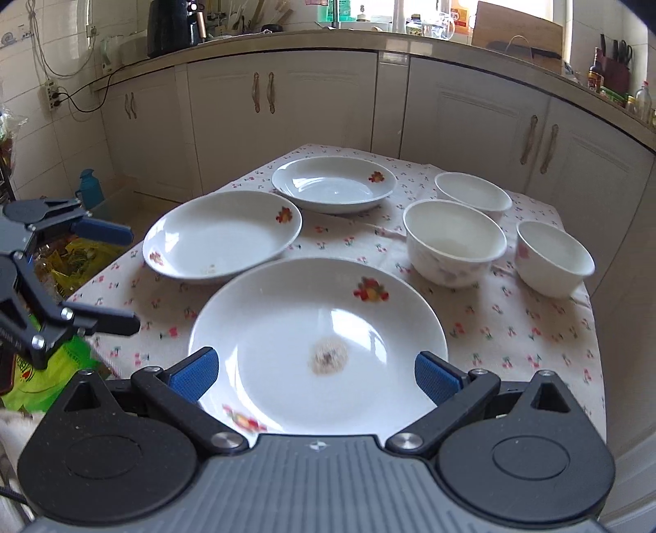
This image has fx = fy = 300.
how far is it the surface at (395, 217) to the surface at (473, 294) Approx. 0.161 m.
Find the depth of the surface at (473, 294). Approx. 0.285 m.
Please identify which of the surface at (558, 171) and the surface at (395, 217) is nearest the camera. The surface at (395, 217).
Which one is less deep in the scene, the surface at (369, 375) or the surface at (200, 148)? The surface at (369, 375).
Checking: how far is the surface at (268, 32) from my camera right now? Approx. 0.717 m.
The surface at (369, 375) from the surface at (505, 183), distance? Approx. 0.761 m.
